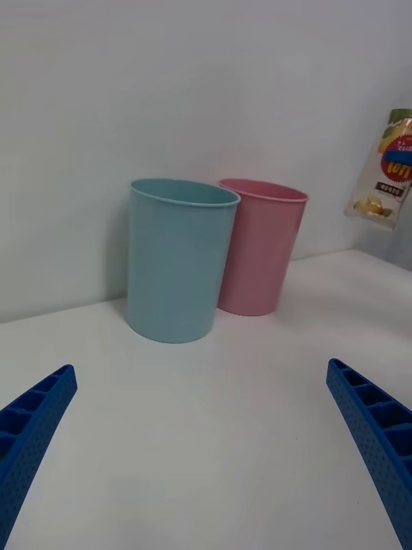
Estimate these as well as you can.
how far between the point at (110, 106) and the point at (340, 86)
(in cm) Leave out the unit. 54.2
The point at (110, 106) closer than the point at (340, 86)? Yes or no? Yes.
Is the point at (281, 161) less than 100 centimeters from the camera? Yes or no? Yes.
